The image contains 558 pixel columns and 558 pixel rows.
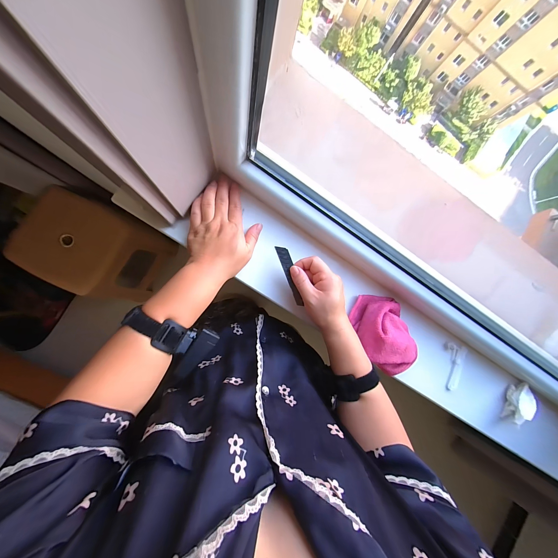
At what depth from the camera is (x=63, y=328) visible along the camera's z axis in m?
1.177

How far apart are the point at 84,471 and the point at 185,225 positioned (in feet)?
0.997

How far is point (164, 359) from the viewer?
0.296 meters

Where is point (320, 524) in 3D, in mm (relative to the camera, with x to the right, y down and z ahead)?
(29, 172, 169)

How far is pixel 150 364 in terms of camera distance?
10.98 inches

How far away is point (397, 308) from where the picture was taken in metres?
0.416

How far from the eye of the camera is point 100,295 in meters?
0.833

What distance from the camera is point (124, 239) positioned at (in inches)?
31.45

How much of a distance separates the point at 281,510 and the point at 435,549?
136 mm

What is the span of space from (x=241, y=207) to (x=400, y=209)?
27.5cm

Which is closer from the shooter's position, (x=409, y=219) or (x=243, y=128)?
(x=243, y=128)

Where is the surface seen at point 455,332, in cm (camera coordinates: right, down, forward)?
(31.5, 9.6, 42.9)

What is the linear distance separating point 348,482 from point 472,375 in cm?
39.2

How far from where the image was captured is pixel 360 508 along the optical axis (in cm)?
19.7

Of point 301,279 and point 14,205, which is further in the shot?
point 14,205

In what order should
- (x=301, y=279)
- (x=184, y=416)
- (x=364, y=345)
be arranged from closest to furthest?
(x=184, y=416) < (x=301, y=279) < (x=364, y=345)

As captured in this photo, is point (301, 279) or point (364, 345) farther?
point (364, 345)

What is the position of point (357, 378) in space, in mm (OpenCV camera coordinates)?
(109, 138, 336)

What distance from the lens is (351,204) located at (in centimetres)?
44.1

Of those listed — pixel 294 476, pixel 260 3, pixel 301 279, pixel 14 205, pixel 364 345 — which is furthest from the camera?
pixel 14 205

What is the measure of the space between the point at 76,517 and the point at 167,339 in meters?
0.153

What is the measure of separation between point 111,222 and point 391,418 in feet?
3.002

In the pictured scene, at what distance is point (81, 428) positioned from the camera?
0.717 feet
